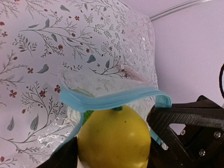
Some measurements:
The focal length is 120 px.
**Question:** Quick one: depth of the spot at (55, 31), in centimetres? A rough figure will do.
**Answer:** 24 centimetres

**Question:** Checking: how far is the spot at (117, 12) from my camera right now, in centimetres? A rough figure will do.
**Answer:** 45 centimetres

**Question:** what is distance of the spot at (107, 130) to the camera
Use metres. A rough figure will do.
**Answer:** 0.08 metres

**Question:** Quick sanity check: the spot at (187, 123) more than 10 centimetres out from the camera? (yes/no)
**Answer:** no

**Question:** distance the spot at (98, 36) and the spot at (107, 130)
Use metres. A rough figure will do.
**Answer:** 0.31 metres

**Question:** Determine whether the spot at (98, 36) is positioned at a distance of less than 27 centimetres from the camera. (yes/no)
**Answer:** no

